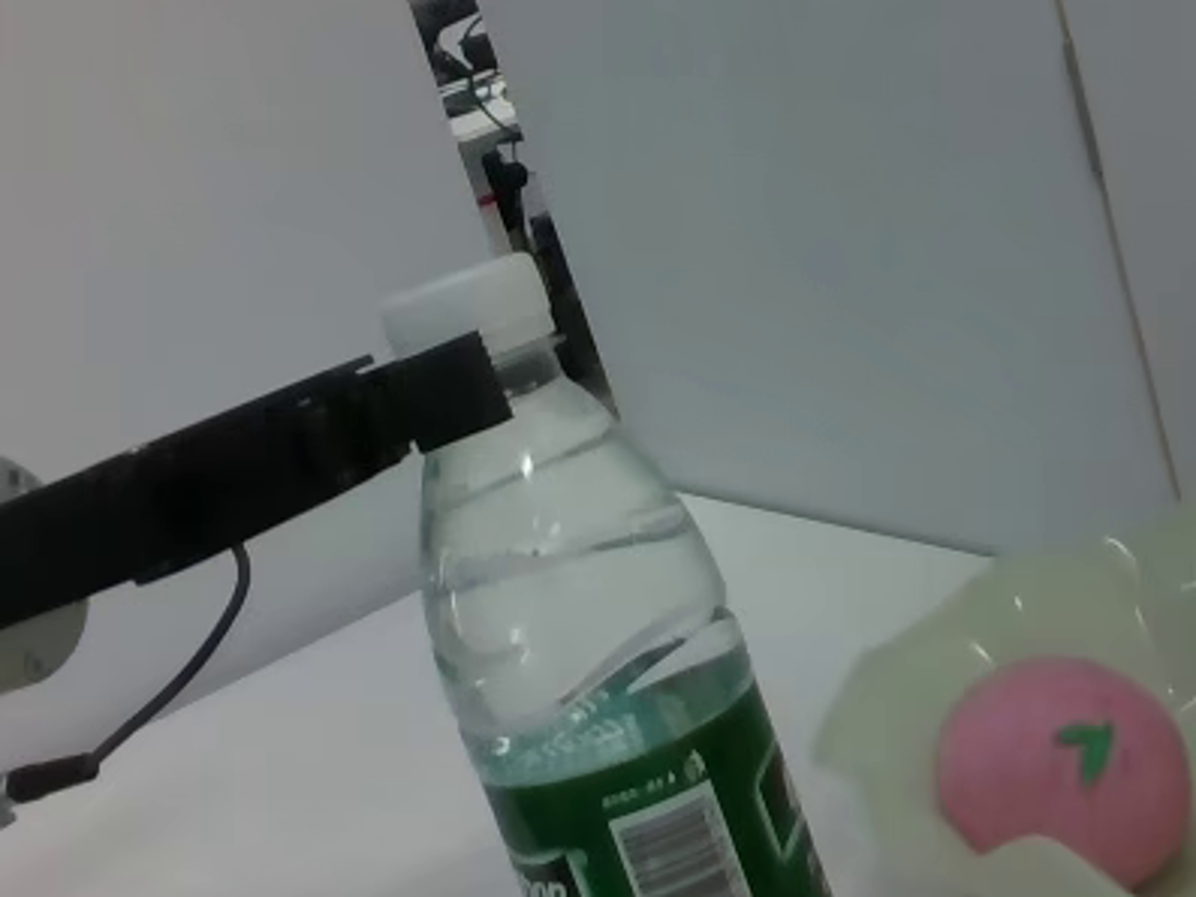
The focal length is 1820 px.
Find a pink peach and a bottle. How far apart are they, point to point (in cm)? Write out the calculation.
Pink peach: at (1064, 772), depth ≈ 47.2 cm
Bottle: at (637, 820), depth ≈ 39.1 cm
Offset across the image ≈ 10.9 cm
Depth offset = 47.2 − 39.1 = 8.1 cm
Total distance = √(offset across the image² + depth offset²) = √(10.9² + 8.1²) = 13.6 cm
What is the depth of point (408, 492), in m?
0.92
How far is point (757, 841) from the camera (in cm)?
39.9
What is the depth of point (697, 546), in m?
0.41
